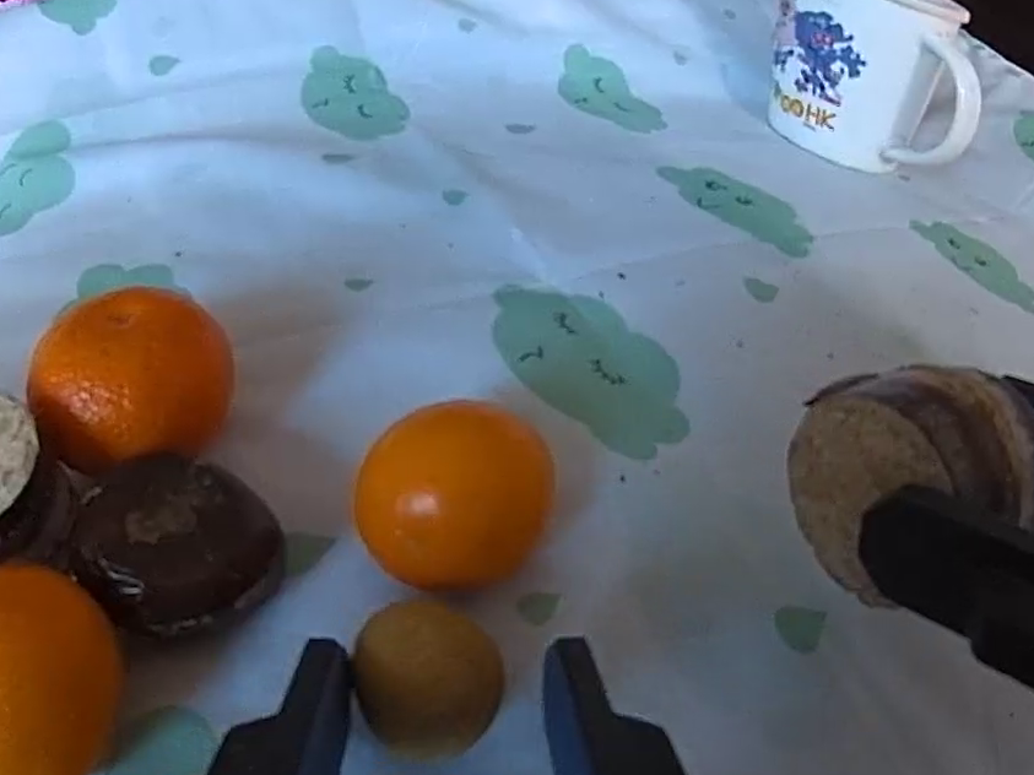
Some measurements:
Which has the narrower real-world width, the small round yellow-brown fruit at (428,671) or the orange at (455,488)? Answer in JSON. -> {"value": "small round yellow-brown fruit"}
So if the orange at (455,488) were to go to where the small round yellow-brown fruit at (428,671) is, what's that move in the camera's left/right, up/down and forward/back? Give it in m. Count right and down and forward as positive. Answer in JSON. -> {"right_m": -0.004, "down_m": 0.027, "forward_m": -0.019}
